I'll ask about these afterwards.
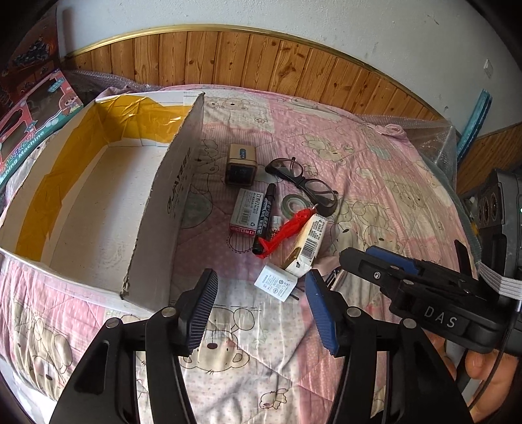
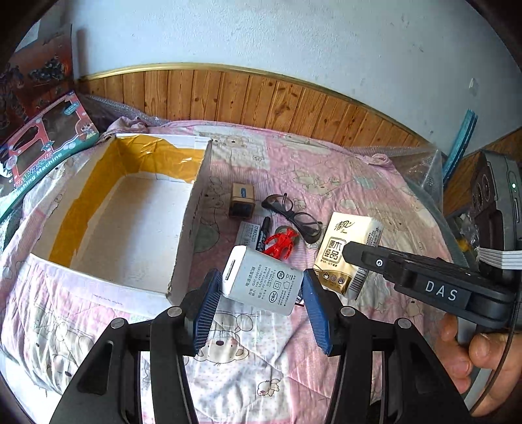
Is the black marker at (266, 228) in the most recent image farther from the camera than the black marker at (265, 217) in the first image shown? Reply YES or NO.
YES

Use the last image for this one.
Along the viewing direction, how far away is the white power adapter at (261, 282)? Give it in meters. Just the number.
0.104

